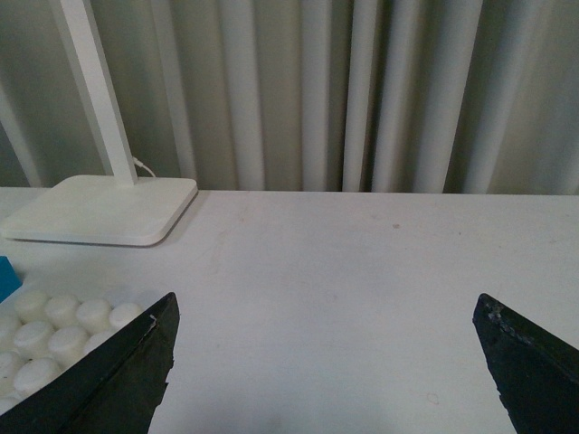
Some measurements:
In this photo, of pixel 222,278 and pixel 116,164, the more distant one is pixel 116,164.
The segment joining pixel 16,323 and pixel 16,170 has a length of 0.44 metres.
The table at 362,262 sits 0.39 metres from the camera.
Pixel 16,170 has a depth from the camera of 0.61 metres.
